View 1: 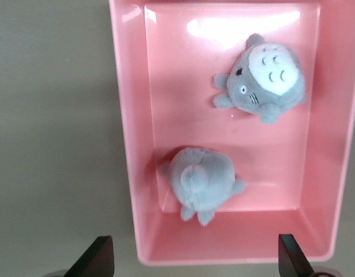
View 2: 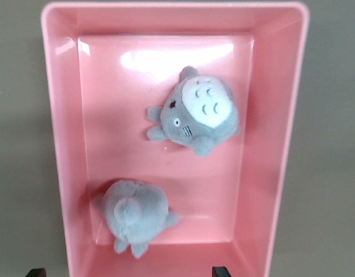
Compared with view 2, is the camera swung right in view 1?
No.
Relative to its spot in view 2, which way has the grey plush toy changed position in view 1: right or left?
Right.
